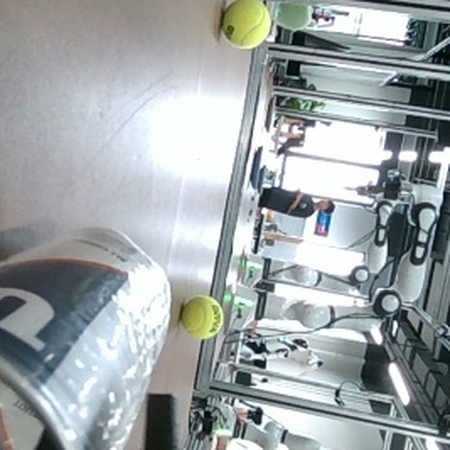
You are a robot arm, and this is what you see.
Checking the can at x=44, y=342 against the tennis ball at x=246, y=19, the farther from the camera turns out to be the tennis ball.
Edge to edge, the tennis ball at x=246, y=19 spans 2.6 inches.
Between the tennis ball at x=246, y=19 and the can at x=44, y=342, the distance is 32.6 inches.
